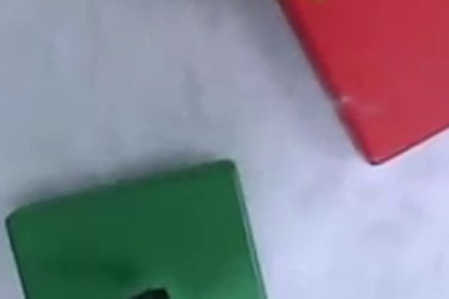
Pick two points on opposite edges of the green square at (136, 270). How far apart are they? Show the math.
Actual span ≈ 3.5 cm
Edges: (25, 296), (252, 245)
Span in the image = sqrt((252 - 25)^2 + (296 - 245)^2) = 233 px
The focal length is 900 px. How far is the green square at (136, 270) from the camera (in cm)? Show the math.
Depth = focal length * actual span / span in the image = 900 * 3.5 / 233 = 13.5 cm
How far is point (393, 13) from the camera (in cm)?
12.9
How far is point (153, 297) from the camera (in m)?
0.127
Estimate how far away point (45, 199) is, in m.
0.136
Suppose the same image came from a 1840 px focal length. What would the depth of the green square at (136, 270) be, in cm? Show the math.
Depth = focal length * actual span / span in the image = 1840 * 3.5 / 233 = 27.6 cm
